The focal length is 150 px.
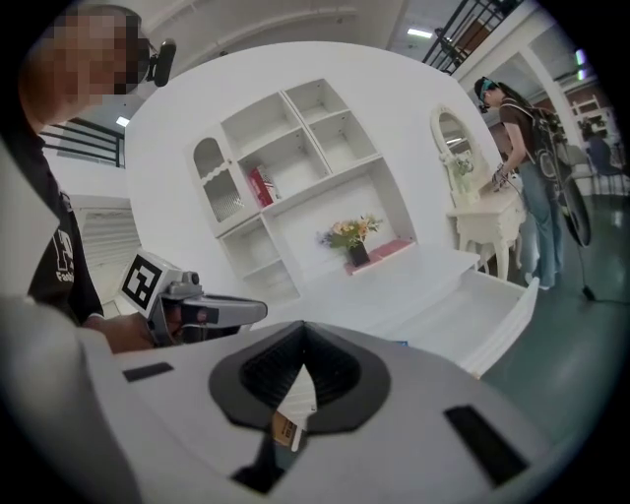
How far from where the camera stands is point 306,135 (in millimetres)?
650

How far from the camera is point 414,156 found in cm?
85.0

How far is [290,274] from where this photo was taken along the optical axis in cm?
76.2

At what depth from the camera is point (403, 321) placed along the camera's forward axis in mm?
453

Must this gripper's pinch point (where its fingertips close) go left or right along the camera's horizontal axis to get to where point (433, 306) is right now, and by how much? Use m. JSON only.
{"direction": "right", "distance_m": 0.469}

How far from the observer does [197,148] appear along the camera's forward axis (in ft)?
2.16

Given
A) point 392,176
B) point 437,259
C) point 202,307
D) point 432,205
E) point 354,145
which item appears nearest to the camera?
point 202,307

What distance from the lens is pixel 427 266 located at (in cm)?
50.3

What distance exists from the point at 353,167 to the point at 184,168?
4.214 feet

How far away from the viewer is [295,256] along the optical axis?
988mm

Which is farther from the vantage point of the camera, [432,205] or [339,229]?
[432,205]

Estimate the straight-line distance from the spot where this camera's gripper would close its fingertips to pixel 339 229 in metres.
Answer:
0.63

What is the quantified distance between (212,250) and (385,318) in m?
1.15

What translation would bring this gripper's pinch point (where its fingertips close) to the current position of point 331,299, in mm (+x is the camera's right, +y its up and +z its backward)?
(107, -168, -551)

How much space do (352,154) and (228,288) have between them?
1.31 meters

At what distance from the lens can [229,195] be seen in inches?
27.78

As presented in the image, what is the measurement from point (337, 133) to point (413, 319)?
1.09 meters

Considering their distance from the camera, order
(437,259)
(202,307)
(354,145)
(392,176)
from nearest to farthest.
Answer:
(202,307)
(437,259)
(392,176)
(354,145)

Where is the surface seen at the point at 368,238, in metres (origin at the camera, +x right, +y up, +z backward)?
(0.394, 0.085, -0.946)

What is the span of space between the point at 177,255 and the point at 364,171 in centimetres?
156.5

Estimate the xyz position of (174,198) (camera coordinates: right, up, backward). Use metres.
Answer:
(-1.115, 0.442, -0.948)

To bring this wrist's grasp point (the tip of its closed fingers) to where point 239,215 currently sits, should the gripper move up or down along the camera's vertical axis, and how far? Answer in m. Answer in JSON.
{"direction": "up", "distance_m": 0.238}

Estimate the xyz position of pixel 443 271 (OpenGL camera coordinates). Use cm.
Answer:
(47.6, -7.0, -42.1)

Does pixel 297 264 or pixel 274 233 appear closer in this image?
pixel 274 233

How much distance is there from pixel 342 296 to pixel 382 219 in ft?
2.03

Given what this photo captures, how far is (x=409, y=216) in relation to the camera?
0.69 metres

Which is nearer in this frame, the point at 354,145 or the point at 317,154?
the point at 317,154
